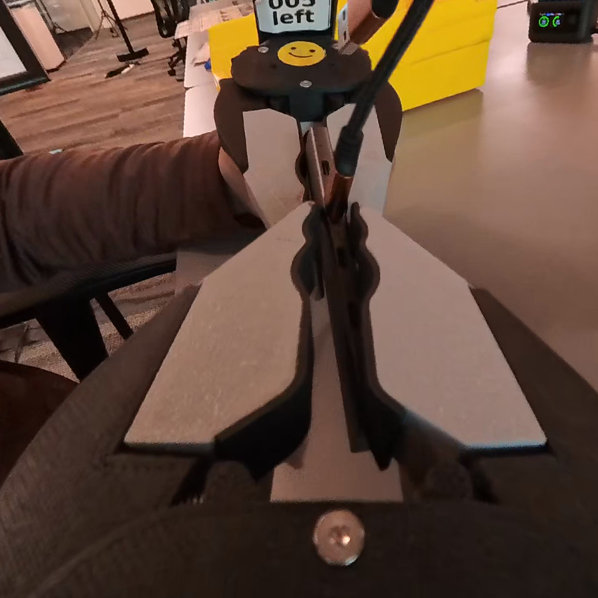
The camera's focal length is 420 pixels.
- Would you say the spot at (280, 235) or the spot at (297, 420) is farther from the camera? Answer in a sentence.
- The spot at (280, 235) lies farther out.
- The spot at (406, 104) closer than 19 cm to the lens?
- No.
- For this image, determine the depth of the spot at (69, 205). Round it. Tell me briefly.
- Roughly 34 cm from the viewpoint.
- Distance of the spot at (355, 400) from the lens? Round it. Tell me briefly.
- 12 cm or so.
